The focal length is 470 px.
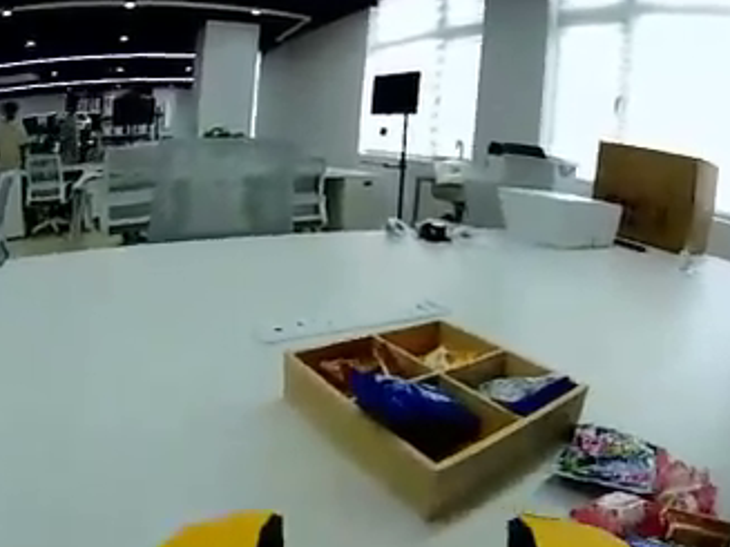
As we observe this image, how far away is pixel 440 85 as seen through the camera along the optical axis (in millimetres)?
3695

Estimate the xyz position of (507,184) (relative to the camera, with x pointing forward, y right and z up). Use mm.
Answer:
(2517, 796, 508)

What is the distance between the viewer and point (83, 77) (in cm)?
526.1

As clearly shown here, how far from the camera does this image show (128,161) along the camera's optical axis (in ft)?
8.637

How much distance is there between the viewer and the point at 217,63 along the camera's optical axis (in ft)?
16.581

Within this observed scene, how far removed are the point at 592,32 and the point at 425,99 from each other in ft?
5.613

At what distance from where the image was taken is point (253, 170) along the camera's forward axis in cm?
138.0

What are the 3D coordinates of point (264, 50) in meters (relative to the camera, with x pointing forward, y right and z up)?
(6.408, -1.538, 3.378)

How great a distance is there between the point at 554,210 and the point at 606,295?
515 mm

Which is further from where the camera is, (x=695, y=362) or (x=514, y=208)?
(x=514, y=208)

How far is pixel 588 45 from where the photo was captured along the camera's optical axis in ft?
8.108

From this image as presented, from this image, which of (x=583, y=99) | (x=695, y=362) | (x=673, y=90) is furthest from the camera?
(x=583, y=99)

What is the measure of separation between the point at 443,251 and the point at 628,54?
7.120 feet

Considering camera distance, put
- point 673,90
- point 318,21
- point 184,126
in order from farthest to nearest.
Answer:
1. point 184,126
2. point 318,21
3. point 673,90

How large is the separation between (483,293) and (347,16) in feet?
16.109

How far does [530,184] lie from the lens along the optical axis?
8.105ft

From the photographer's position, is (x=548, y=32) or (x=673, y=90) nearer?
(x=673, y=90)

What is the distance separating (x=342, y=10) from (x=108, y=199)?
359.0cm

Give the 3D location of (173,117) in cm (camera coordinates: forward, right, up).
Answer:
(579.3, -263.3, 215.5)

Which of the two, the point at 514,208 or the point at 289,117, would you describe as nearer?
the point at 514,208

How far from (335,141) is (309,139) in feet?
2.103

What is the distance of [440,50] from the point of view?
3.642 meters

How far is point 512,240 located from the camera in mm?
1352
